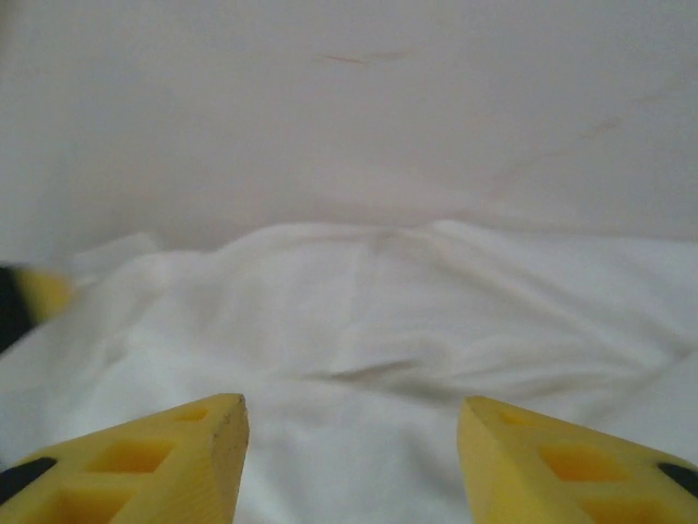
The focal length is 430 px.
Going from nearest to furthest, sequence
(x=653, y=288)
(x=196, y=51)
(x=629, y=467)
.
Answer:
(x=629, y=467), (x=653, y=288), (x=196, y=51)

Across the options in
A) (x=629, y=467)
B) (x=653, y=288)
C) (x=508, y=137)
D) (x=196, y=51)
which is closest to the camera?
(x=629, y=467)

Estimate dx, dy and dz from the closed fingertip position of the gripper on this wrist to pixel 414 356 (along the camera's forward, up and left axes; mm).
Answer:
(149, -20, -37)

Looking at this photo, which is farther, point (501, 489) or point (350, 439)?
point (350, 439)

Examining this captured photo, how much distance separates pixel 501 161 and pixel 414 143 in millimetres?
52

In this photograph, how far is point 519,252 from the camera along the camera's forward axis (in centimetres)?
22.8

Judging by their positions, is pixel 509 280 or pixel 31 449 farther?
pixel 31 449

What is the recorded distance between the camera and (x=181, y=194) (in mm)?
332

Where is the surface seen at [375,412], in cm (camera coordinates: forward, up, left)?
(24.9, -8.7, -1.7)

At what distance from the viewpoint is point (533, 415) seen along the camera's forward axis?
0.080 m

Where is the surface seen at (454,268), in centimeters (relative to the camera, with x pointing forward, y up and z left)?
(24.1, -0.3, -6.0)

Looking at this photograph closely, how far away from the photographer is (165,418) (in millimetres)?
78

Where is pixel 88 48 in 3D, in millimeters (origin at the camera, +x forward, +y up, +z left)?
(402, 202, 245)

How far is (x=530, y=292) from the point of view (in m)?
0.223

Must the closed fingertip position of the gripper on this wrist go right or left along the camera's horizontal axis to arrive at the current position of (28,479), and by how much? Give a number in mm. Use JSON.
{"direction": "left", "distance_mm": 46}

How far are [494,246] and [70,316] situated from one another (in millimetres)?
346

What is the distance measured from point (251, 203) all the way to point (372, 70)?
0.121 meters

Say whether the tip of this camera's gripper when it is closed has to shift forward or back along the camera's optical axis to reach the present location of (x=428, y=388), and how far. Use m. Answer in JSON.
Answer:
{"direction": "forward", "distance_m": 0.144}

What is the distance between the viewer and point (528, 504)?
6.1cm

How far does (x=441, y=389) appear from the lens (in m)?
0.235

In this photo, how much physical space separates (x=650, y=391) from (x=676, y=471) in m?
0.167

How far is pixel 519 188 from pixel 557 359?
92mm

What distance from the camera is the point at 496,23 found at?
247mm

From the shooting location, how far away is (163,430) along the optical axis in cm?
7.3

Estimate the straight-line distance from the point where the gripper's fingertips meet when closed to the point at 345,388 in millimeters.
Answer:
168

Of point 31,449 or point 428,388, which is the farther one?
point 31,449

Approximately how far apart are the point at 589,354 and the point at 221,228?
0.798 ft
